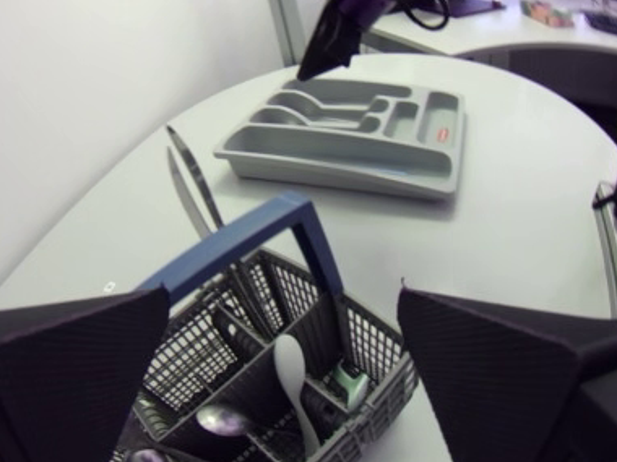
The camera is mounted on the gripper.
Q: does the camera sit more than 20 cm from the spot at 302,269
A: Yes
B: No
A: A
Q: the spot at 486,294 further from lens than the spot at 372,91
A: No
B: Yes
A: A
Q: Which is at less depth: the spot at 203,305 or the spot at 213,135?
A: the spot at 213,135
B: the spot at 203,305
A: B
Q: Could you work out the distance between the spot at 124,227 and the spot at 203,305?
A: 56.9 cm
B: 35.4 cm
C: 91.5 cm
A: B
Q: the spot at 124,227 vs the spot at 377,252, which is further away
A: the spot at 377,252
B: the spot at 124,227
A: B
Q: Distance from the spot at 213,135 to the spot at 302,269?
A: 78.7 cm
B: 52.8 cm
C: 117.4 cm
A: B
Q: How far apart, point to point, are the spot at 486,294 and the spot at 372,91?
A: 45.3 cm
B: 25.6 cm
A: A
